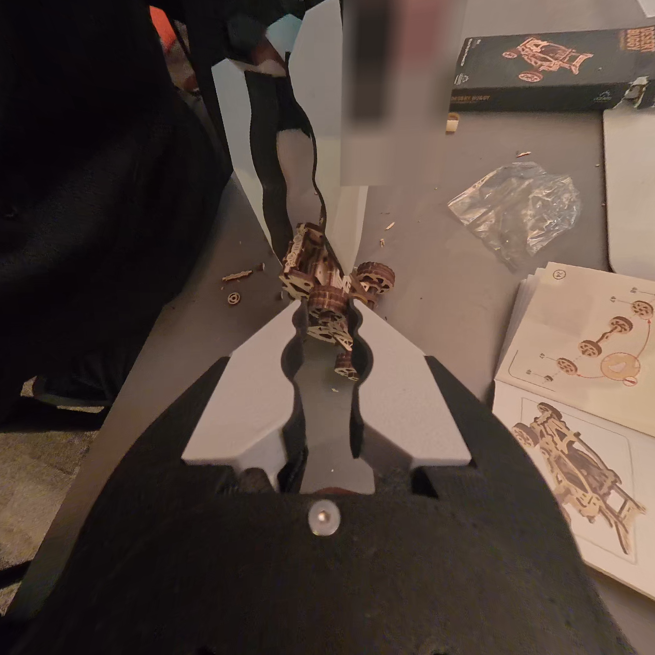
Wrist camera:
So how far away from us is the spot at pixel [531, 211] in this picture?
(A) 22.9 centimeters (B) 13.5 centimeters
A

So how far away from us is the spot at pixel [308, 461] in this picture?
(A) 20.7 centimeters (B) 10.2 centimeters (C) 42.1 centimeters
A

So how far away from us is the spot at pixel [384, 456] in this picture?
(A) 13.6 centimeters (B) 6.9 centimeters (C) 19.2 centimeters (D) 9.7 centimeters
B

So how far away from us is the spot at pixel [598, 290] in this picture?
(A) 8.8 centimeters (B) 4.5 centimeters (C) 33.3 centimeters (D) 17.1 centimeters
D

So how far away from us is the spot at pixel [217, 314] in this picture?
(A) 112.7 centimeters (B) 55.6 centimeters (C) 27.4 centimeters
C

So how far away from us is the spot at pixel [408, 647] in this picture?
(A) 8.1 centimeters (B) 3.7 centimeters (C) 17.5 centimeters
B

